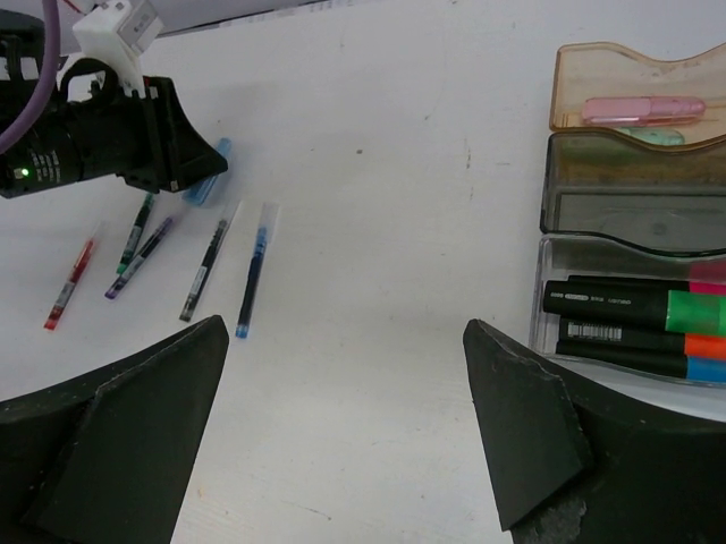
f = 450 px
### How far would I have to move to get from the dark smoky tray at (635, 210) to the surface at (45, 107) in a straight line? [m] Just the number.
0.445

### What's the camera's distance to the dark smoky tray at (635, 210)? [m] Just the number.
0.335

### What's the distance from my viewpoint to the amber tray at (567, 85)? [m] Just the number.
0.355

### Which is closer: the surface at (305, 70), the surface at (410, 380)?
surface at (410, 380)

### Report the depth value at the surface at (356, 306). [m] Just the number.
0.387

